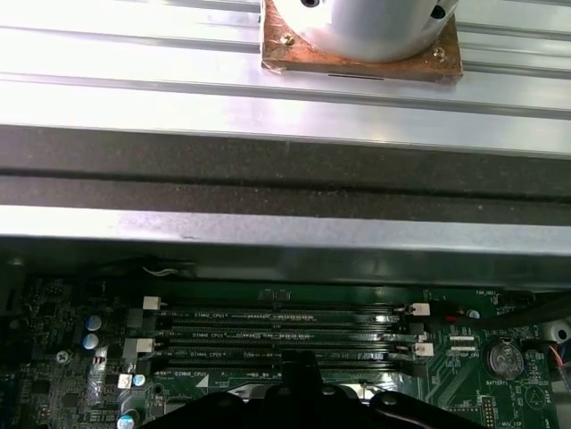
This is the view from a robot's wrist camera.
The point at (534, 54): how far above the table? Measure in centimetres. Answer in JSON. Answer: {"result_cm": 0.0}
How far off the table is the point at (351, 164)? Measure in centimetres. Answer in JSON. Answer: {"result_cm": 17.3}
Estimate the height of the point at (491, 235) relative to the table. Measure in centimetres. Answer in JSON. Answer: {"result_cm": 17.1}
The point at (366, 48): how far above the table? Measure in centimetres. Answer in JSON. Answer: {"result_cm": 2.3}
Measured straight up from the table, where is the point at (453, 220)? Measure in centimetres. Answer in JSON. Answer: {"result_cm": 17.1}
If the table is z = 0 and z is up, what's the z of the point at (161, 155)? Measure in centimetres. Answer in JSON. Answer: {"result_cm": 17.3}
